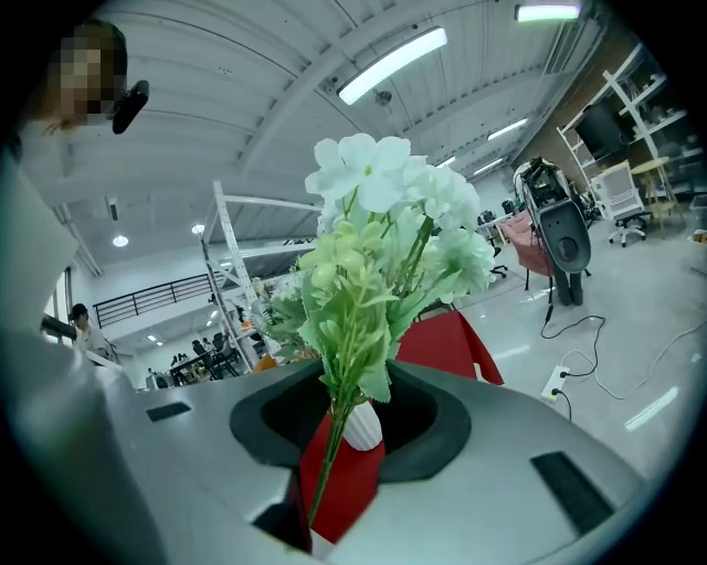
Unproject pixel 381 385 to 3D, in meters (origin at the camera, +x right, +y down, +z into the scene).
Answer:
(0.014, 0.055, 0.077)

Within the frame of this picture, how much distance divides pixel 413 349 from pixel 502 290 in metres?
2.34

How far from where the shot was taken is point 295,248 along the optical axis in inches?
47.31

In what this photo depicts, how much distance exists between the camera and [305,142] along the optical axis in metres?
1.79

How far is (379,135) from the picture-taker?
7.136 ft

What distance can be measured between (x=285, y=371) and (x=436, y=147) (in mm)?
4542

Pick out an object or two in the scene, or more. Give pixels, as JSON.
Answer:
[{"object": "vase", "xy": [362, 425]}]

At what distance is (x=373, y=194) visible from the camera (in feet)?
0.25

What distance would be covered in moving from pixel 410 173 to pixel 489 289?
283.0 cm

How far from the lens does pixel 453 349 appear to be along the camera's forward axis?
39.2 cm

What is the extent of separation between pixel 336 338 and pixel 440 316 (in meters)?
0.57

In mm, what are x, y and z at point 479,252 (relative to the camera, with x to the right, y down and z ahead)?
(86, -19, 98)

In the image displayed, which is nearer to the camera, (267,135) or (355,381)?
(355,381)

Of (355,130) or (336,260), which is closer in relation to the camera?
(336,260)

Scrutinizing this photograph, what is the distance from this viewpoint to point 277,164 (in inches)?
75.83

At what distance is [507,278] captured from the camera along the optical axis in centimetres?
203.4

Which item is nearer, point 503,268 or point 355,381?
point 355,381

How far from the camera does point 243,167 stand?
1504 millimetres
